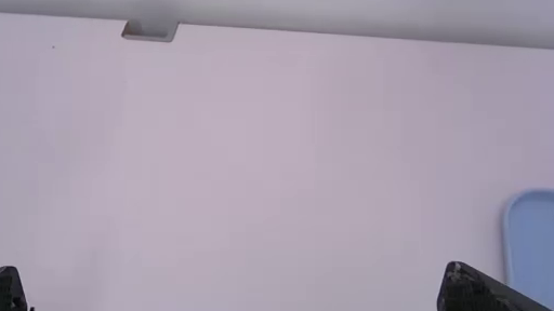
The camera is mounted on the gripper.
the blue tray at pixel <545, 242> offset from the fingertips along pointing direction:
187 mm
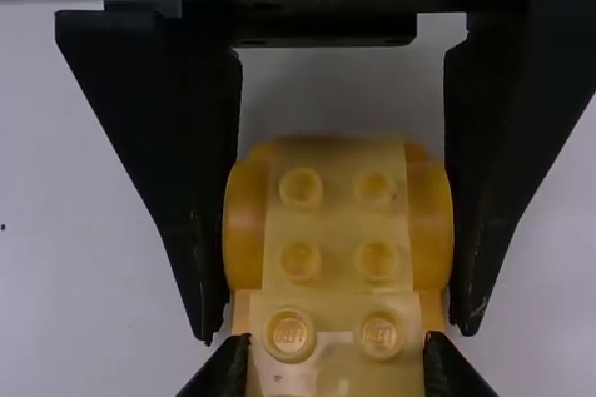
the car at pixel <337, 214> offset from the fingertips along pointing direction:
22 mm
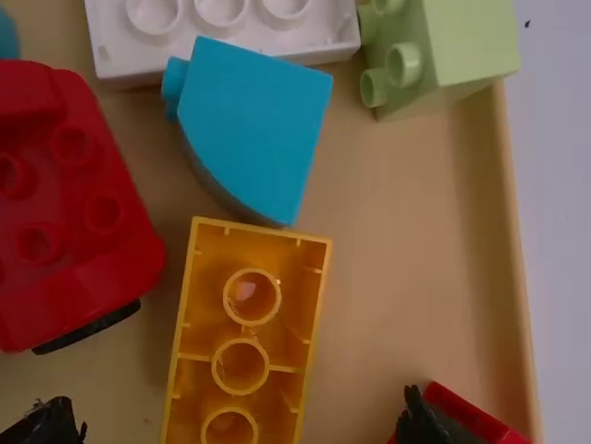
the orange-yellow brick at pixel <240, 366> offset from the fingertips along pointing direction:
17 mm
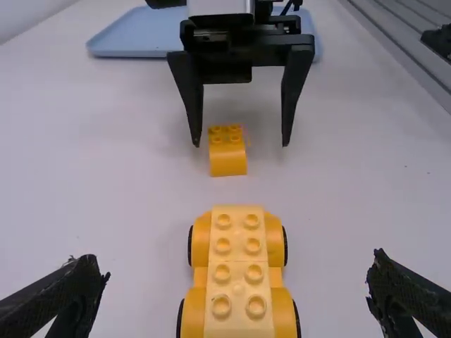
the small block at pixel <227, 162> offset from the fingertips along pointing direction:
148 mm
